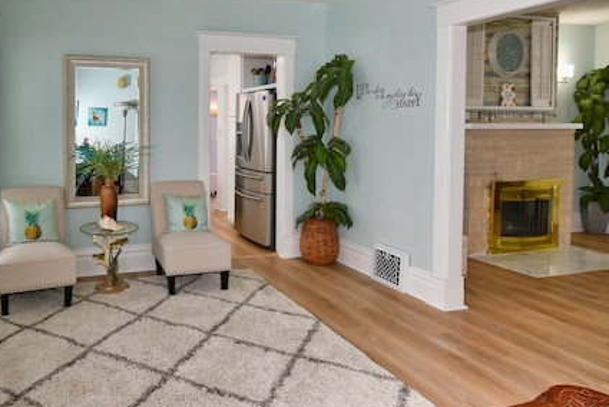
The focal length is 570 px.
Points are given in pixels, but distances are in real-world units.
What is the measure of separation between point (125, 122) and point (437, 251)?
295 centimetres

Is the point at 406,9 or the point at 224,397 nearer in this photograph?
the point at 224,397

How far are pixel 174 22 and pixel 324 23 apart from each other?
5.05 ft

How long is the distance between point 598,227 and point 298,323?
5.24 metres

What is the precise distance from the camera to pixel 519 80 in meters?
6.67

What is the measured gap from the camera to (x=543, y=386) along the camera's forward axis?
298 cm

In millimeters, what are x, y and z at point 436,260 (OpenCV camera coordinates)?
(985, 425, 4334)

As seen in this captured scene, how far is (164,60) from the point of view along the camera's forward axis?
5.24 meters

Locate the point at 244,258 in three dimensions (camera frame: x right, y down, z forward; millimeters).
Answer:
(-621, 567, 5826)

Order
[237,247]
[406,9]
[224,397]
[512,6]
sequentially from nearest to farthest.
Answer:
[224,397] → [512,6] → [406,9] → [237,247]

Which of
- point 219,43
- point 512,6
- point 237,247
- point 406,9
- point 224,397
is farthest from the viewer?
point 237,247

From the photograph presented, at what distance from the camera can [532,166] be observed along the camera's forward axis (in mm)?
6566

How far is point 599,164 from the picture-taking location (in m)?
7.63

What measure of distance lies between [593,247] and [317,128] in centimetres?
366

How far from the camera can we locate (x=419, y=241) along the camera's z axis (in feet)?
14.9

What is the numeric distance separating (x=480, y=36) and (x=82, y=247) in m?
4.61

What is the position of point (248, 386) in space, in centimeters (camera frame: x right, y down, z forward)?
(-28, 93, 288)

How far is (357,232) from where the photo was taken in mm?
5460

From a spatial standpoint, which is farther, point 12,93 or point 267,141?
point 267,141

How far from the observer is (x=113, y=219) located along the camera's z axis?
450 cm

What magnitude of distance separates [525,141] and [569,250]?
1303 millimetres

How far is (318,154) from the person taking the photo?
5.21 meters

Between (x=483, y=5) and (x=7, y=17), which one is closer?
(x=483, y=5)
